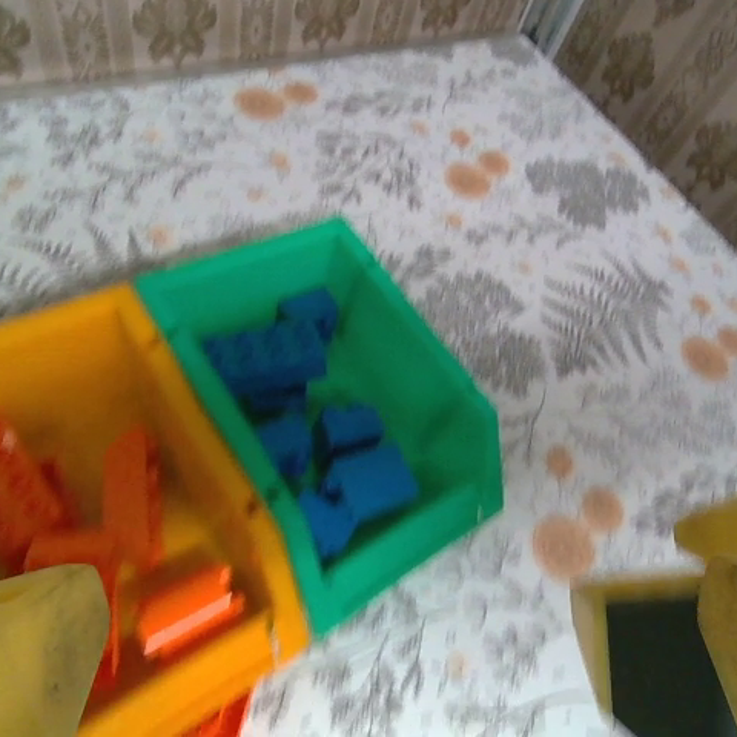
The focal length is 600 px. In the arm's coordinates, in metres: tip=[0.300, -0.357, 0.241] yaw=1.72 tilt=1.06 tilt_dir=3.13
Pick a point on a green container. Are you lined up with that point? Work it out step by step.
Green container: at (390, 364)
Where the gripper would land if lowered straight down: (267, 706)
Offset right in the picture ~ 0.047 m
Offset up in the picture ~ 0.168 m
Picture right, in the arm's axes = (cos(yaw), sin(yaw)) = (cos(1.72), sin(1.72)) = (-0.149, 0.989)
Picture up, in the arm's axes = (-sin(yaw), cos(yaw)) = (-0.989, -0.149)
Move = offset right * picture right + offset up * picture up = 0.047 * (-0.149, 0.989) + 0.168 * (-0.989, -0.149) = (-0.173, 0.021) m
Goal = tip + move = (0.300, -0.357) + (-0.173, 0.021) = (0.127, -0.336) m
Distance to move = sqrt((-0.173)**2 + 0.021**2) = 0.174 m
Lined up (within 0.02 m)? 0.174 >= 0.02, so no
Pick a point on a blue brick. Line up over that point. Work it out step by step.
Blue brick: at (284, 436)
Where the gripper would land if lowered straight down: (267, 706)
Offset right in the picture ~ -0.008 m (measured parallel to the ground, though from here the point appears right of the landing spot)
Offset up in the picture ~ 0.117 m
Picture right, in the arm's axes = (cos(yaw), sin(yaw)) = (cos(1.72), sin(1.72)) = (-0.149, 0.989)
Picture up, in the arm's axes = (-sin(yaw), cos(yaw)) = (-0.989, -0.149)
Move = offset right * picture right + offset up * picture up = -0.008 * (-0.149, 0.989) + 0.117 * (-0.989, -0.149) = (-0.115, -0.025) m
Goal = tip + move = (0.300, -0.357) + (-0.115, -0.025) = (0.185, -0.382) m
Distance to move = sqrt((-0.115)**2 + (-0.025)**2) = 0.118 m
Already lined up (within 0.02 m)? 0.118 >= 0.02, so no
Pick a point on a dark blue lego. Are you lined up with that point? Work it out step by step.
Dark blue lego: at (315, 306)
Where the gripper would land if lowered straight down: (267, 706)
Offset right in the picture ~ 0.002 m
Offset up in the picture ~ 0.203 m
Picture right, in the arm's axes = (cos(yaw), sin(yaw)) = (cos(1.72), sin(1.72)) = (-0.149, 0.989)
Picture up, in the arm's axes = (-sin(yaw), cos(yaw)) = (-0.989, -0.149)
Move = offset right * picture right + offset up * picture up = 0.002 * (-0.149, 0.989) + 0.203 * (-0.989, -0.149) = (-0.201, -0.028) m
Goal = tip + move = (0.300, -0.357) + (-0.201, -0.028) = (0.099, -0.385) m
Distance to move = sqrt((-0.201)**2 + (-0.028)**2) = 0.203 m
Lined up (within 0.02 m)? 0.203 >= 0.02, so no
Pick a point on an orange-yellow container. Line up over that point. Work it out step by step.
Orange-yellow container: at (83, 369)
Where the gripper would land if lowered straight down: (267, 706)
Offset right in the picture ~ -0.107 m
Offset up in the picture ~ 0.135 m
Picture right, in the arm's axes = (cos(yaw), sin(yaw)) = (cos(1.72), sin(1.72)) = (-0.149, 0.989)
Picture up, in the arm's axes = (-sin(yaw), cos(yaw)) = (-0.989, -0.149)
Move = offset right * picture right + offset up * picture up = -0.107 * (-0.149, 0.989) + 0.135 * (-0.989, -0.149) = (-0.118, -0.126) m
Goal = tip + move = (0.300, -0.357) + (-0.118, -0.126) = (0.182, -0.483) m
Distance to move = sqrt((-0.118)**2 + (-0.126)**2) = 0.173 m
Already lined up (within 0.02 m)? 0.173 >= 0.02, so no
